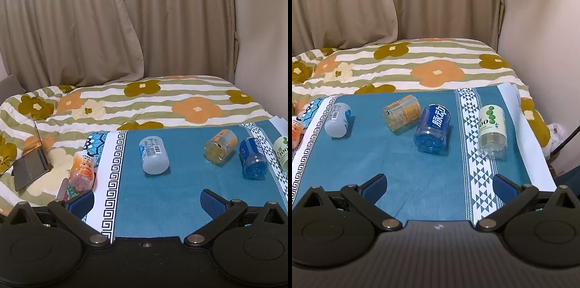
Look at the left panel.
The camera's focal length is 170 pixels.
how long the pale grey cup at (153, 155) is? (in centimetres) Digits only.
9.0
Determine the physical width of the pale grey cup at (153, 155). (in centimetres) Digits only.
5.6
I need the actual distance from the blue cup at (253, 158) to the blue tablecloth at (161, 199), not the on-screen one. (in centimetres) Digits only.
22.2
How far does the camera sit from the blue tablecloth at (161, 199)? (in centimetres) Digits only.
33.4
